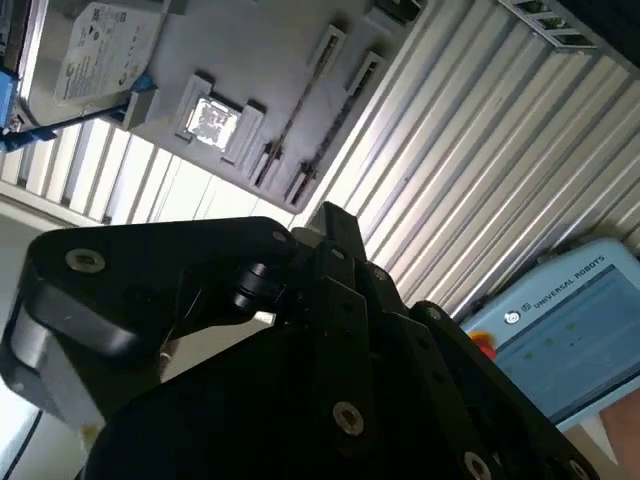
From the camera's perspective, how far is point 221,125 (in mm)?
329

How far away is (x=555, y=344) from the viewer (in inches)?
17.02

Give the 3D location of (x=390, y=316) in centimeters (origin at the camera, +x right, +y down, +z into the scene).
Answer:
(1.8, 2.0, 10.0)

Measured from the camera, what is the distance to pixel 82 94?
240mm

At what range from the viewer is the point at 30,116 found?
8.02 inches

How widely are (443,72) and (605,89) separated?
5.68 inches

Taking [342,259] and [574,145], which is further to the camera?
[574,145]

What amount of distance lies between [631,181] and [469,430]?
0.43 meters

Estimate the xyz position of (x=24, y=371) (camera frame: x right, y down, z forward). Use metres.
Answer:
(-0.057, 0.025, 0.075)

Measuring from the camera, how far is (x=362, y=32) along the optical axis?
12.16 inches

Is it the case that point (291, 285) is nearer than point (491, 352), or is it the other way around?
point (291, 285)

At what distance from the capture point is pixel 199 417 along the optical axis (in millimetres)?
61

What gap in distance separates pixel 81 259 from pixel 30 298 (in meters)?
0.01

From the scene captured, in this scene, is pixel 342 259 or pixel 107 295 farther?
pixel 342 259

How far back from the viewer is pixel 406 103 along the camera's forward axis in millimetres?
343

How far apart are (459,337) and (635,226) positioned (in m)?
0.41

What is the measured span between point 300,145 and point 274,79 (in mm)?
58

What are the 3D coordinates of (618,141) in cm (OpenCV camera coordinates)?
(27.6, -9.0, 36.1)

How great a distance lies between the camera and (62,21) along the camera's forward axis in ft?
0.62

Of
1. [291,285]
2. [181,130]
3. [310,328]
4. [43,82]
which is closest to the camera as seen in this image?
[310,328]

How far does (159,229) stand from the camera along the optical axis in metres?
0.09

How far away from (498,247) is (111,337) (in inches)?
16.16

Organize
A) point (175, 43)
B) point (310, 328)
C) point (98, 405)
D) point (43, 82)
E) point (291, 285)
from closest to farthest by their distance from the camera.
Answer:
point (98, 405), point (310, 328), point (291, 285), point (43, 82), point (175, 43)
